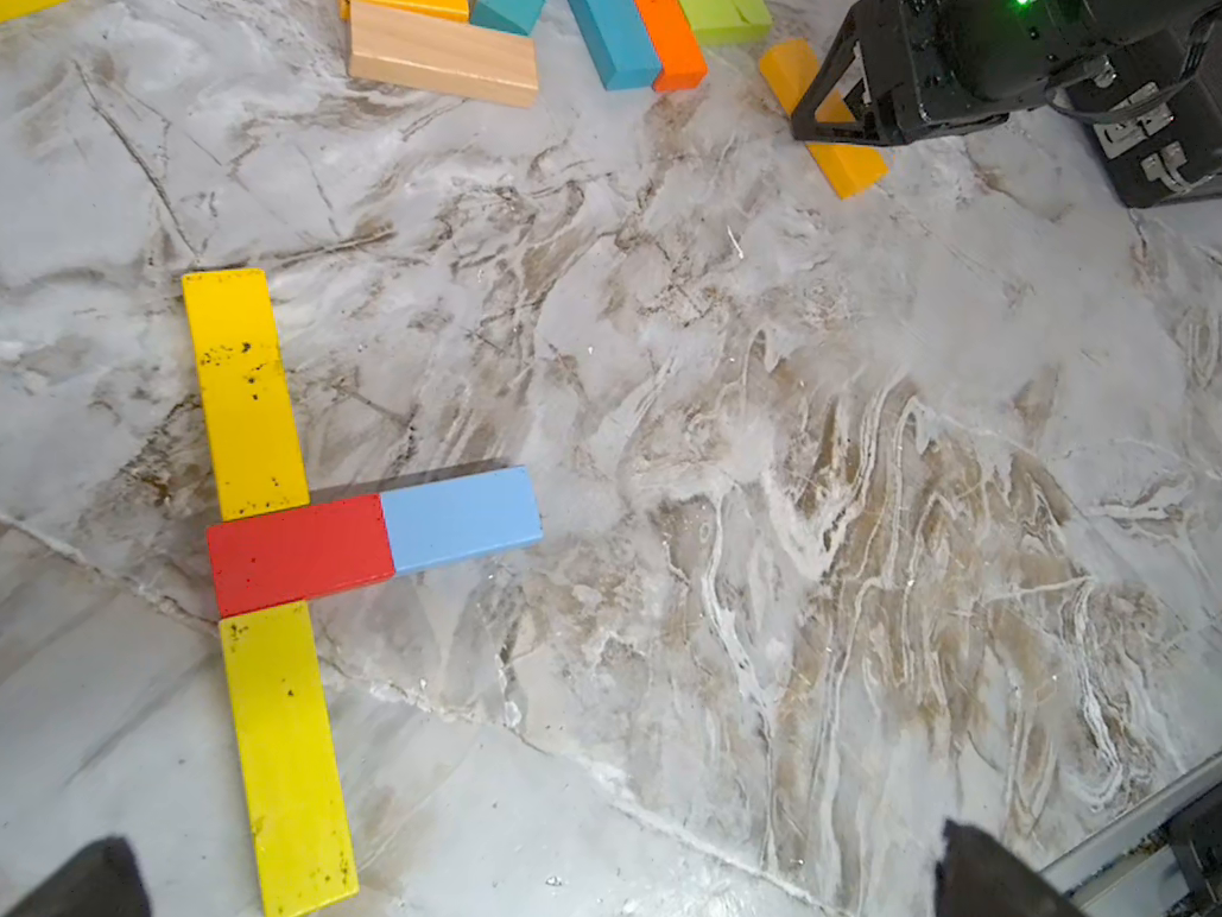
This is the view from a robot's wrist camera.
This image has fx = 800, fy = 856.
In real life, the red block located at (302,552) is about 5.9 centimeters long.
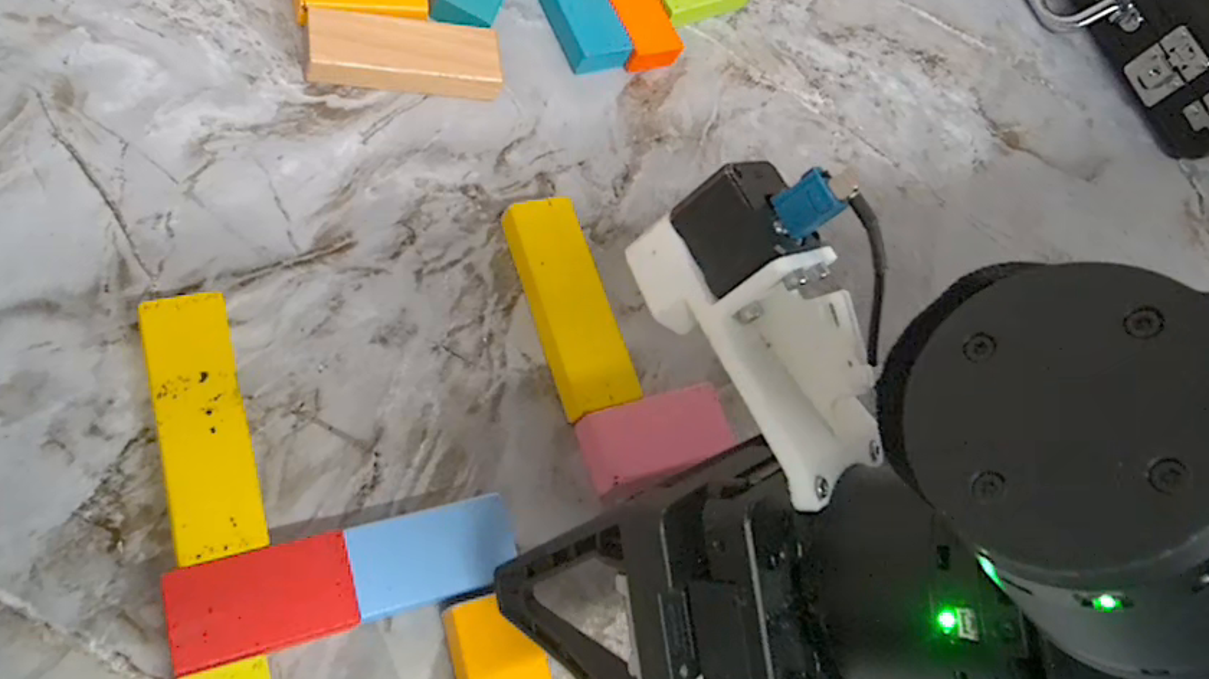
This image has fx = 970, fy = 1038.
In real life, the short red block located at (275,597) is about 5.9 centimeters long.
